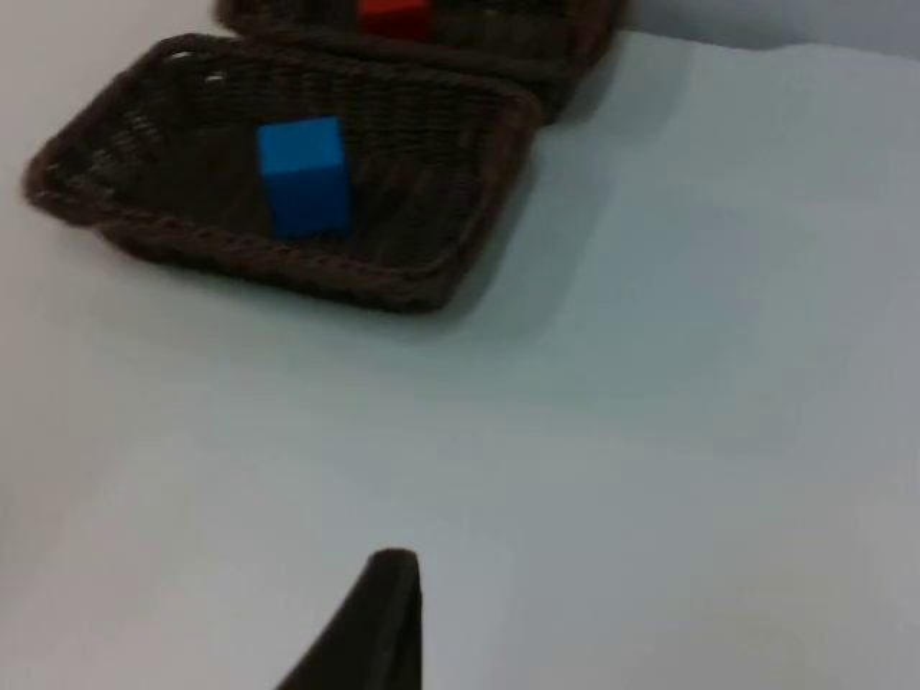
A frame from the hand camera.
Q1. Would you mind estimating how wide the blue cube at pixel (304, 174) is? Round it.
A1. 5 cm

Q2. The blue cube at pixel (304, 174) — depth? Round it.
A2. It's about 53 cm away.

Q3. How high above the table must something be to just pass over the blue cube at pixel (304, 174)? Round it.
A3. Its top is 7 cm up.

